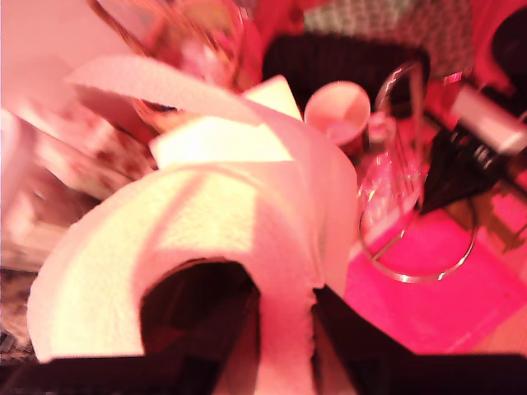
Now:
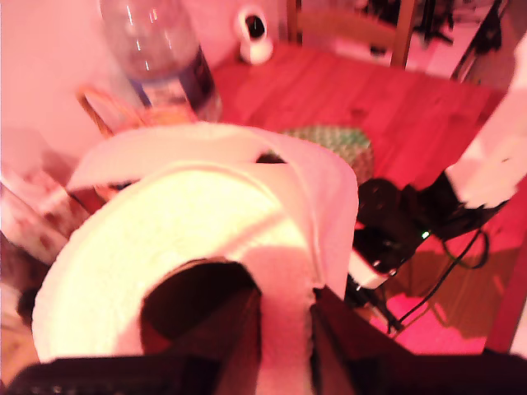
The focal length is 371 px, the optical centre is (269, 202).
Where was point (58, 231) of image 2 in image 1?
[115, 170]
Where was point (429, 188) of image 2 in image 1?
moved
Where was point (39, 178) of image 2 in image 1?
[78, 112]
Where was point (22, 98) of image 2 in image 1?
[31, 22]
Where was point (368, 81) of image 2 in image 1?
out of view
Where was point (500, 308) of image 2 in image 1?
out of view
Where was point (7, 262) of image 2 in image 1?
[74, 209]
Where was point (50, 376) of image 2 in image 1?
on the gripper
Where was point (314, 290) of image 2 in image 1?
on the gripper
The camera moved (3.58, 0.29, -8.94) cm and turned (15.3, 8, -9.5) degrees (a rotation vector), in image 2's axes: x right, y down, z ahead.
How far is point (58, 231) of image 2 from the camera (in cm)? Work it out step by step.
In image 1: (115, 170)
Lens distortion: small
With the camera's turn undone = (115, 170) rotated by (-15.3, -8, 9.5) degrees = (49, 239)
Parallax in x = 49 - 58 = -9 px, too small to triangulate
Depth by eye: about 62.9 cm
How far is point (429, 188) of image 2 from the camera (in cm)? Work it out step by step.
In image 1: it moved, so can't triangulate
Depth by eye: about 45.8 cm
